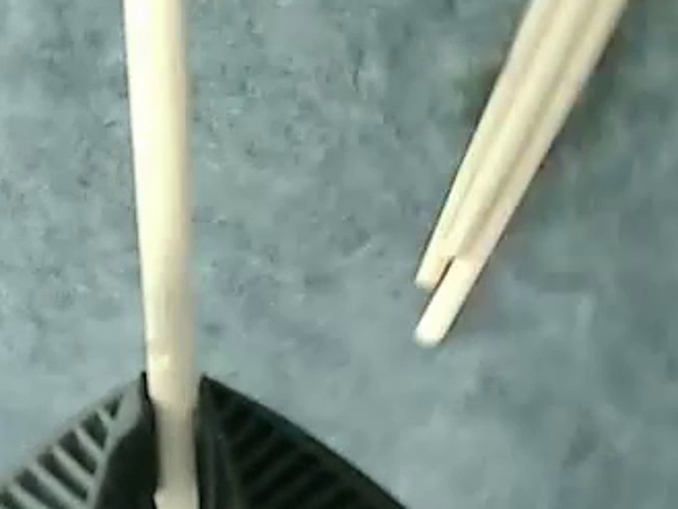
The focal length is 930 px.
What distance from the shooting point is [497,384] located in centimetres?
19.0

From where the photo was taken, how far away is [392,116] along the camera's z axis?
18.7 centimetres

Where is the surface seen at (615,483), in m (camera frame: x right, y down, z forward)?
(0.055, 0.046, 0.191)

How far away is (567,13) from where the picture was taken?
0.183 meters

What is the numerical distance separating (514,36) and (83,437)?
117 millimetres

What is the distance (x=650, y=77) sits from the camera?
7.20 inches

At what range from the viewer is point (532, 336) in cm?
18.9

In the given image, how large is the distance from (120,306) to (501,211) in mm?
82

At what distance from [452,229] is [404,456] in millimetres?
48

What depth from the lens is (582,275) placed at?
0.187m

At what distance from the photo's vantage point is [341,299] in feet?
0.627

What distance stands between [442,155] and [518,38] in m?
0.026

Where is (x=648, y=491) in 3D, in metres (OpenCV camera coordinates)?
(0.061, 0.047, 0.191)

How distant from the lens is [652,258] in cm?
18.6
